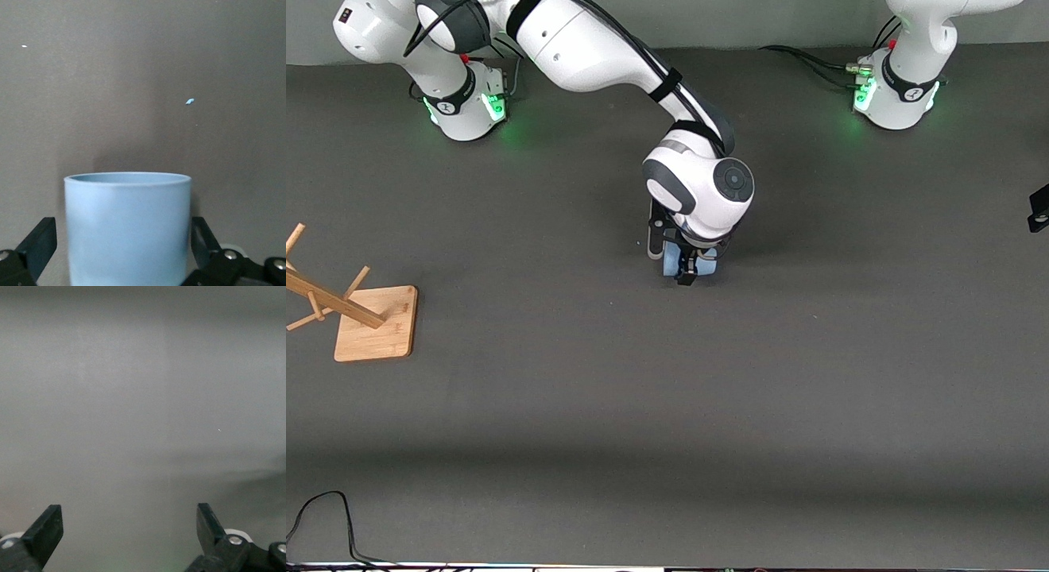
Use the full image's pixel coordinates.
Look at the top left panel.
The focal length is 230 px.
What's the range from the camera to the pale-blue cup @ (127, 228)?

About 11.3 centimetres

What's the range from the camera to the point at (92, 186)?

About 11.4 centimetres

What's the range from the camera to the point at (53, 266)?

About 17.3 centimetres

